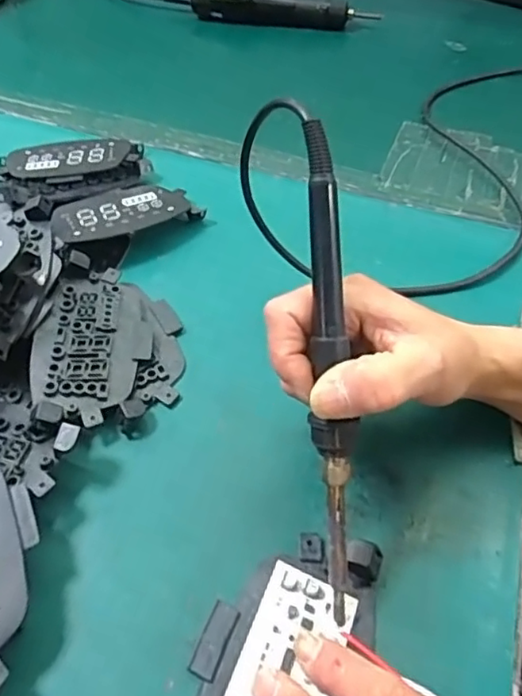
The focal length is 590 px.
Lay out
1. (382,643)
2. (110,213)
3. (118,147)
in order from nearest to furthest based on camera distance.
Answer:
(382,643), (110,213), (118,147)

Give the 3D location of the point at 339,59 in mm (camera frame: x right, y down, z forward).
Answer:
(98, -361, 688)

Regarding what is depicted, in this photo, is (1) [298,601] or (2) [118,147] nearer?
(1) [298,601]

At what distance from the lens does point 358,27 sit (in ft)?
2.192

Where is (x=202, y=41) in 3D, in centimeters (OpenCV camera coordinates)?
(-7.5, -39.7, 70.2)

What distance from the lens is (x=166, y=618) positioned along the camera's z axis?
29.7cm

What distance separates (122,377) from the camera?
1.167 feet

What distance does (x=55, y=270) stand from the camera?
38.6 centimetres

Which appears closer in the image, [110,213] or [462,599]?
[462,599]

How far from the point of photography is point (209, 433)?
0.347 m

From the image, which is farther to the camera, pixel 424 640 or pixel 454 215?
pixel 454 215

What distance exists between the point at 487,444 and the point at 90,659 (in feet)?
0.714

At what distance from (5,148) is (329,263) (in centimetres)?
39.7

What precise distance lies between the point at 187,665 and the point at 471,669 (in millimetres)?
119

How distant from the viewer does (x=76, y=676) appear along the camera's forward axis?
28.4cm

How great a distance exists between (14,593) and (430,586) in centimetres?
18.5

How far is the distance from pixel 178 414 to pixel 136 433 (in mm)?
26

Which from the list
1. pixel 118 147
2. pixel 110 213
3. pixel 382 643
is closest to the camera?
pixel 382 643

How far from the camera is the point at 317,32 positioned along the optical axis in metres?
0.677

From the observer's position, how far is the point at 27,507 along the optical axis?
0.295 m

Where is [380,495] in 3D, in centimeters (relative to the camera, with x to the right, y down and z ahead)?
(5.9, 6.9, 32.9)

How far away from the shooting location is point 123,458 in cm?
33.9

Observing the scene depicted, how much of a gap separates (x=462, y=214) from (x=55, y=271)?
30.8 cm
